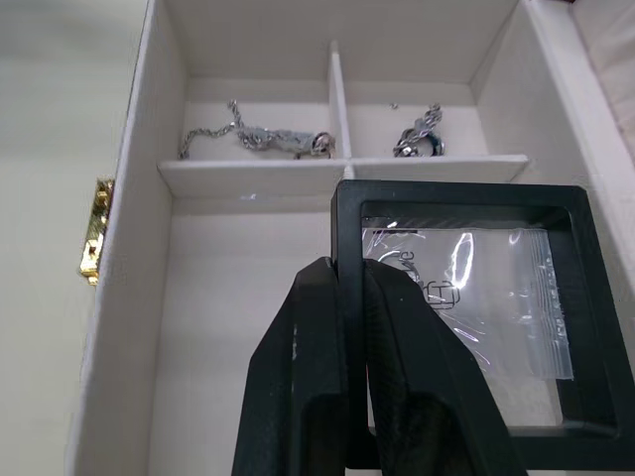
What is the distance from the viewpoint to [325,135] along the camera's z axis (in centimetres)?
18.3

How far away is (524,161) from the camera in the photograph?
0.166 meters

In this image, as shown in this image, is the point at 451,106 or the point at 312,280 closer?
the point at 312,280

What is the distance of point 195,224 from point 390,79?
12.2 centimetres

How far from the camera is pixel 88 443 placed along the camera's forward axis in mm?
95

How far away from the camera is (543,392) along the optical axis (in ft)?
0.322

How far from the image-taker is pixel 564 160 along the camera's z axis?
0.497ft

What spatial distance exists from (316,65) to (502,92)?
0.297 ft

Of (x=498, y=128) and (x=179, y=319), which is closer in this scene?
(x=179, y=319)

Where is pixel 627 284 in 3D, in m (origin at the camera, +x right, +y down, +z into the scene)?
(0.097, 0.014, 0.120)

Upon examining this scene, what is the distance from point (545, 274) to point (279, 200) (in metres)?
0.108

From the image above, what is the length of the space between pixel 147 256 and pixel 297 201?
2.62 inches

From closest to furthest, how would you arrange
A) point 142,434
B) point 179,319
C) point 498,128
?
point 142,434, point 179,319, point 498,128

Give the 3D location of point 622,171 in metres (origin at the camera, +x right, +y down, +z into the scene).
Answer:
(0.105, -0.023, 0.132)

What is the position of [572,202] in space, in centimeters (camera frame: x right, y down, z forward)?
(7.1, -1.0, 10.7)

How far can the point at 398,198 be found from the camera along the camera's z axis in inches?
4.01

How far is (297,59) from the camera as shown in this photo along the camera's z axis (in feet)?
0.598

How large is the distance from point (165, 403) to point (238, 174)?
0.298 feet

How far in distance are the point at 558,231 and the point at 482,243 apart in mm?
21

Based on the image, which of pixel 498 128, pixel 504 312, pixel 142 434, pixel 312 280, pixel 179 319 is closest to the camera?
pixel 312 280

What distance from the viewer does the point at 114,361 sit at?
4.32 inches

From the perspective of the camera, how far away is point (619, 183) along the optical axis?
0.131 meters

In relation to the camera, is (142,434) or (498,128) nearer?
(142,434)
